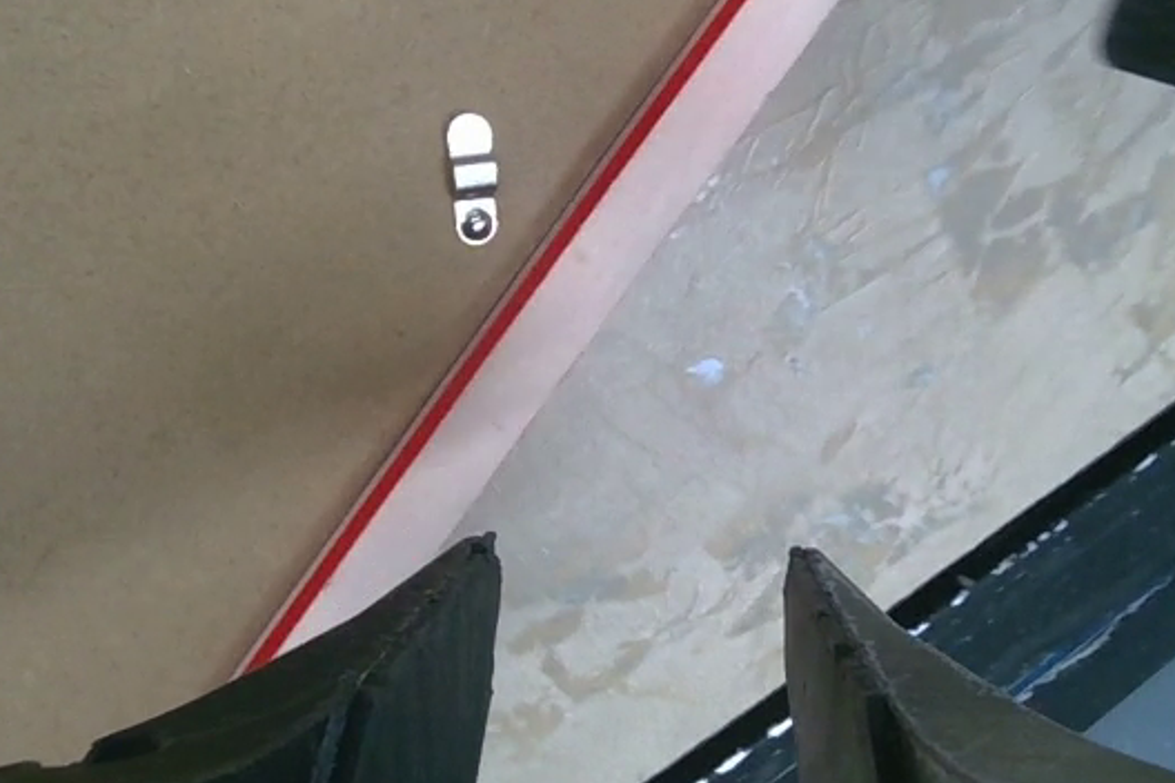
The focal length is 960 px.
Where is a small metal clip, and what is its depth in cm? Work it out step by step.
Position in the image: (466, 139)
Opposite edges: (466, 113), (482, 244)
Apparent size = √((482 − 466)² + (244 − 113)²) = 132 px
Real size ≈ 2.3 cm
Distance from the camera = focal length × real size / apparent size = 960 × 2.3 / 132 = 16.7 cm
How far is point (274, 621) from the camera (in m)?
0.18
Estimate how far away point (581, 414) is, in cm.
21.2
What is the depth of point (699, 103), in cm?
17.6
